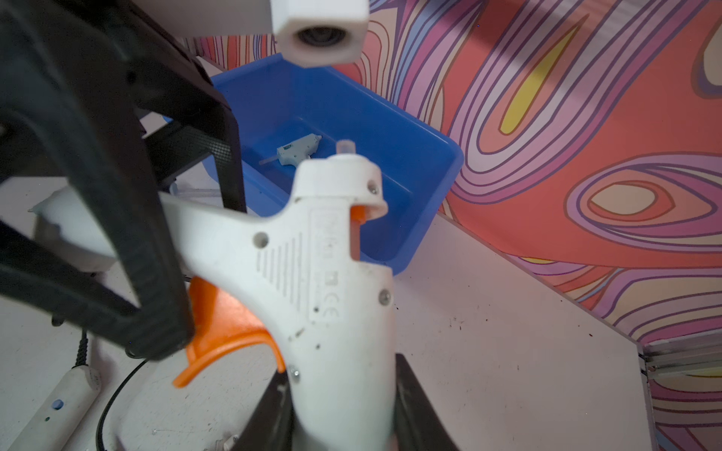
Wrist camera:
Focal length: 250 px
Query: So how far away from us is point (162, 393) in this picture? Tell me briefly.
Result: Depth: 28.0 cm.
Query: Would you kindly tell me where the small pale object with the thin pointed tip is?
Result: It is lying inside the open blue box.
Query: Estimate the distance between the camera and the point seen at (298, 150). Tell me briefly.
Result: It's roughly 50.3 cm from the lens.
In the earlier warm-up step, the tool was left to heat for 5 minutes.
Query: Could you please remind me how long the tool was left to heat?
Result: The tool was left to heat for 5 minutes.
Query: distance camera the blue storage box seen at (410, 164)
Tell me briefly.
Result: Somewhere near 51.3 cm.
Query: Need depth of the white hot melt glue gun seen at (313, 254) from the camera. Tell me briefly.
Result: Somewhere near 8.1 cm.
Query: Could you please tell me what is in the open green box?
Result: The box is actually blue; it holds a small pale object.
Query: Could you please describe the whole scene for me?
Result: A black gripper is close to a white glue gun with an orange trigger, above a pale tabletop. Behind it is an open blue box with a small pale object inside, and a white device and a dark cable are at the lower left. A colourful swirling pattern in red, purple and yellow fills the background.
